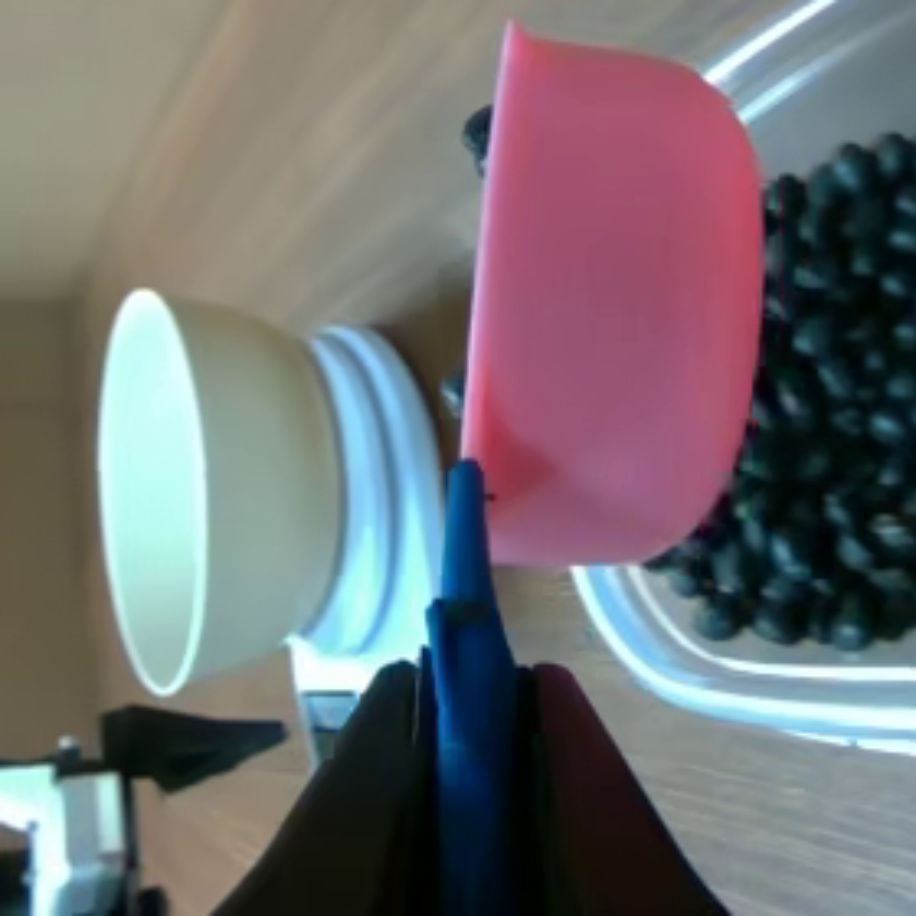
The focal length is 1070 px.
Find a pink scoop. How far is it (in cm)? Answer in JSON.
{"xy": [616, 246], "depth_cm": 13.6}
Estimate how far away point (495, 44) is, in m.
0.395
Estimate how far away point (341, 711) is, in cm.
47.1
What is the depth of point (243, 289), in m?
0.649
